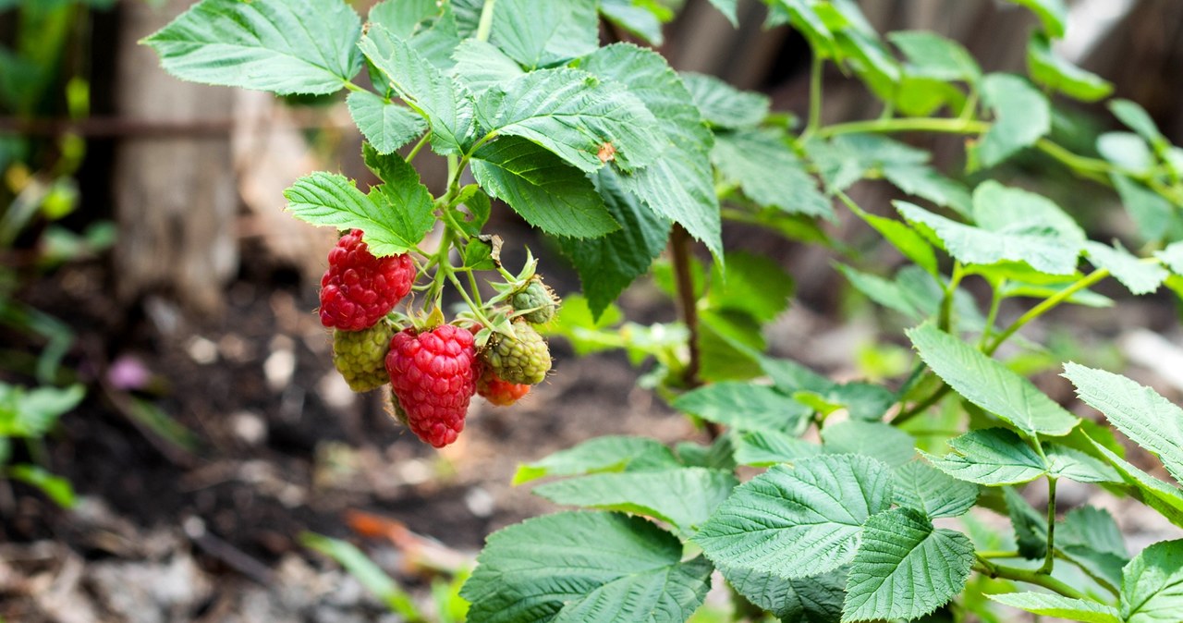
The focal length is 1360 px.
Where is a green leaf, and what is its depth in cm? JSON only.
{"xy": [681, 148], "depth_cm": 28.1}
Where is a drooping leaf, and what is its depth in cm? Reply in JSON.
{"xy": [650, 493], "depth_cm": 29.3}
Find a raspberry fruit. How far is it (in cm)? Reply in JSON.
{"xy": [433, 380], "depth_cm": 26.0}
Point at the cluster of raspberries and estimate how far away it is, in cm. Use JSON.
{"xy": [425, 352], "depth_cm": 26.1}
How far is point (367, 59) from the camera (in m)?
0.264
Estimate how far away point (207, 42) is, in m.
0.267
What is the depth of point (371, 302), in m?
0.258
